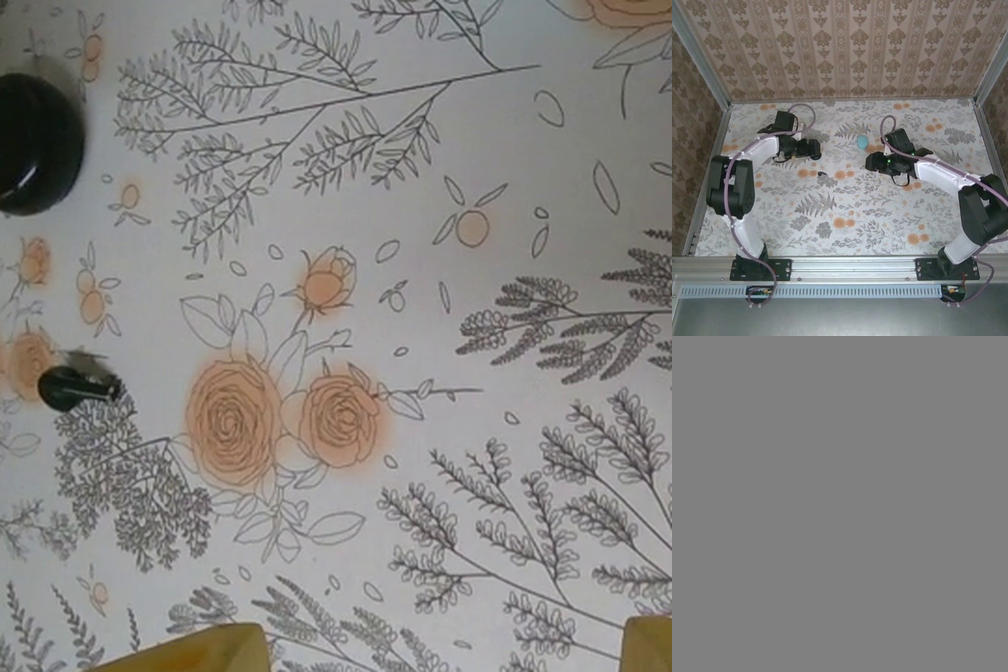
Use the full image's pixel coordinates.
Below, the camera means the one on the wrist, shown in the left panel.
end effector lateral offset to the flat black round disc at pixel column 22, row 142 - 141 millimetres left.
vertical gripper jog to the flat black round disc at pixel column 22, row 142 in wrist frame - 40 millimetres up.
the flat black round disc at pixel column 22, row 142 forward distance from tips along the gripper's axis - 189 millimetres.
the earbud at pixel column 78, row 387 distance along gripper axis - 155 millimetres.
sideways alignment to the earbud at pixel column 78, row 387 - 122 millimetres left.
